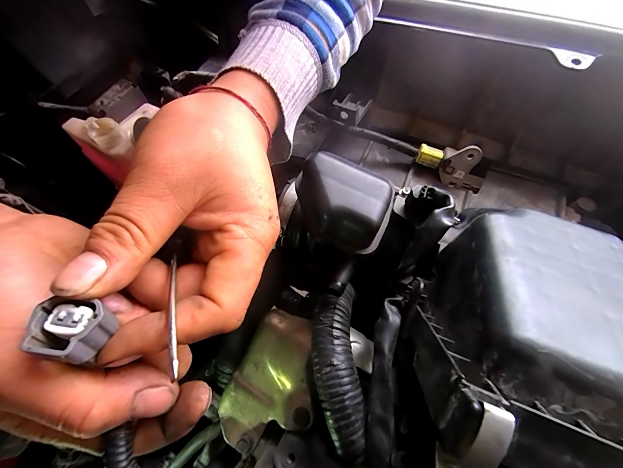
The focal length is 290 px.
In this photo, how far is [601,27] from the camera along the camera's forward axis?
0.864 ft

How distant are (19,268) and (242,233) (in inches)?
3.54

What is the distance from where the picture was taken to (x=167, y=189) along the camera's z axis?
12.3 centimetres

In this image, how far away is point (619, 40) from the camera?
257mm

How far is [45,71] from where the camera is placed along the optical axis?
1.251 feet

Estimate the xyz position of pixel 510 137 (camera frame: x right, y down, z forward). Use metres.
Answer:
(0.237, -0.115, 0.344)

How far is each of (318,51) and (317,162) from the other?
0.077m

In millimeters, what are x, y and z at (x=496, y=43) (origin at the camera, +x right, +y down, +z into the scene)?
(189, -195, 295)

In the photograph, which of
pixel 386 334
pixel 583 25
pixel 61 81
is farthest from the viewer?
pixel 61 81

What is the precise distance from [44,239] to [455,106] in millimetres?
432

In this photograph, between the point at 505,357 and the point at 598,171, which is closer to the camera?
the point at 505,357

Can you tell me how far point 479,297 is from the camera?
14.0 centimetres

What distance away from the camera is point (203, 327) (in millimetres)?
116

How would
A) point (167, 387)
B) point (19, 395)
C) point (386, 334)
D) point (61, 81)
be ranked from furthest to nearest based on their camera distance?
point (61, 81), point (386, 334), point (167, 387), point (19, 395)

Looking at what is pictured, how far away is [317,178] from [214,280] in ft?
0.341

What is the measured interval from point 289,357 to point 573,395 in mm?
168

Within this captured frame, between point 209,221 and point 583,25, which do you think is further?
point 583,25

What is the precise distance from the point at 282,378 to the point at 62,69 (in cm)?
49.3

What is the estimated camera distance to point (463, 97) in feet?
1.197

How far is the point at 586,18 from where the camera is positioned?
0.864 ft

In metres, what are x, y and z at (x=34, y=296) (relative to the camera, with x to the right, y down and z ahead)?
(-0.109, 0.025, 0.113)

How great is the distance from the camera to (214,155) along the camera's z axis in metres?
0.132

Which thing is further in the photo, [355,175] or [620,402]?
[355,175]
